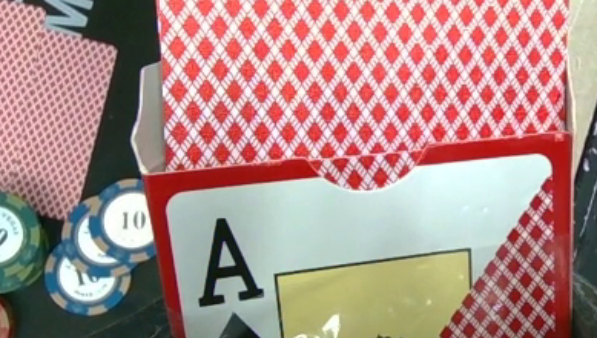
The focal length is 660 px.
range to the spot at (x=98, y=142) - 344 millimetres.
the spot at (x=49, y=235) ↔ the spot at (x=290, y=328) distance - 270 millimetres.
the spot at (x=587, y=126) observed depth - 327 millimetres.
